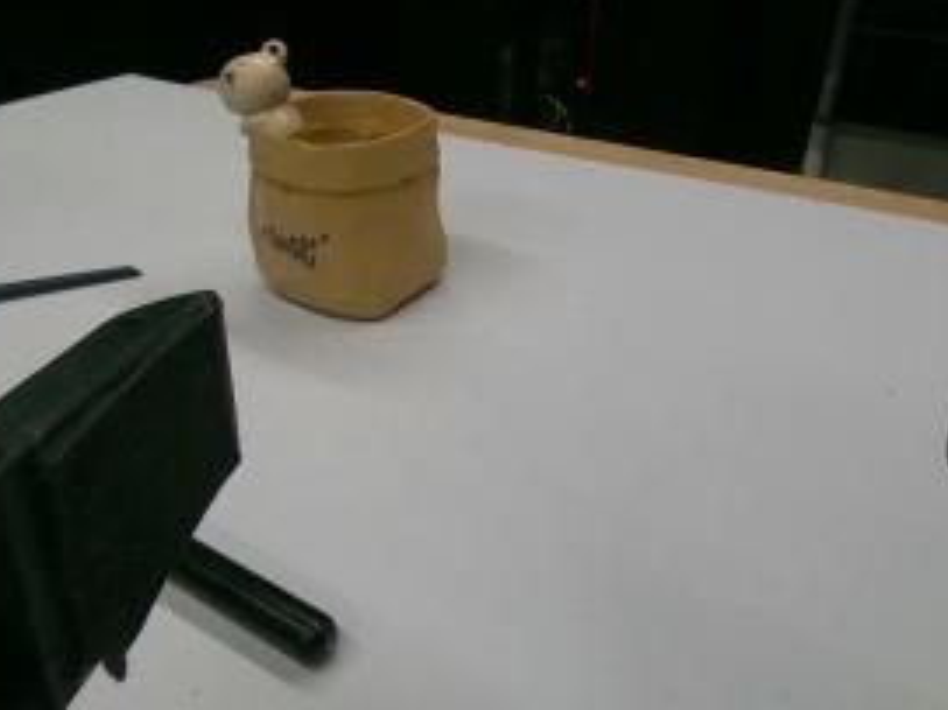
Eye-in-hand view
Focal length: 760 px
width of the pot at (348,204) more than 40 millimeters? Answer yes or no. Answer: yes
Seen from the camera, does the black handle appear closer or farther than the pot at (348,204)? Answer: closer
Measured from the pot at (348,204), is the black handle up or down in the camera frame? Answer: down
